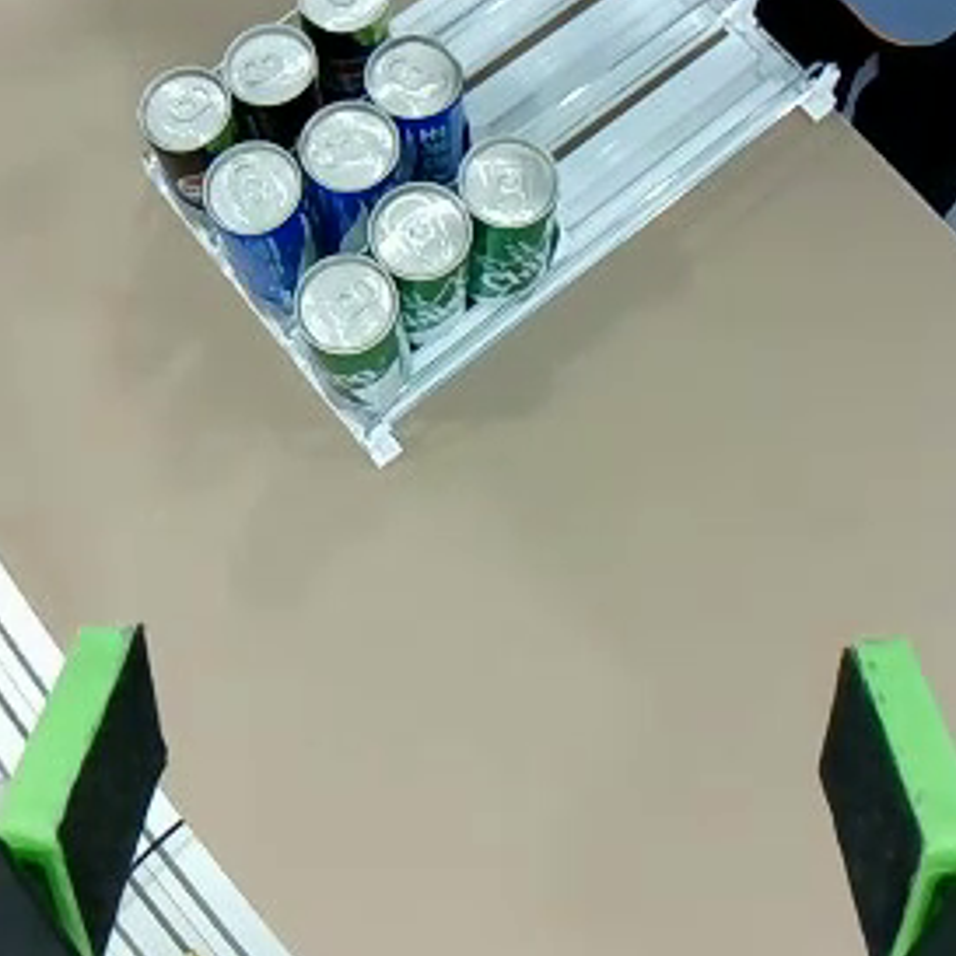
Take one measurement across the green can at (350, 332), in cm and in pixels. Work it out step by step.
True size ≈ 4.8 cm
Edge pixels: (302, 332), (400, 332)
Size in pixels = 400 - 302 = 98 px
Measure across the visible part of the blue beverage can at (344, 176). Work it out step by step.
True size ≈ 4.7 cm
Edge pixels: (308, 184), (397, 166)
Size in pixels = √((397 - 308)² + (184 - 166)²) = 91 px
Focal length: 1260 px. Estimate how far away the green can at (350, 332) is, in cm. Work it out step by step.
Distance from the camera = focal length × true size / size in pixels = 1260 × 4.8 / 98 = 61.7 cm
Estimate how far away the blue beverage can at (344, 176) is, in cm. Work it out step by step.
Distance from the camera = focal length × true size / size in pixels = 1260 × 4.7 / 91 = 65.1 cm
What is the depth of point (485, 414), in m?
0.742
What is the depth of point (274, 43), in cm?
67.9
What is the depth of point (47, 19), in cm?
83.0
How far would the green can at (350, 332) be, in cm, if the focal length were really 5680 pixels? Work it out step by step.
Distance from the camera = focal length × true size / size in pixels = 5680 × 4.8 / 98 = 278.2 cm
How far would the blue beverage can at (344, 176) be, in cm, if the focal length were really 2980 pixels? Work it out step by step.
Distance from the camera = focal length × true size / size in pixels = 2980 × 4.7 / 91 = 153.9 cm
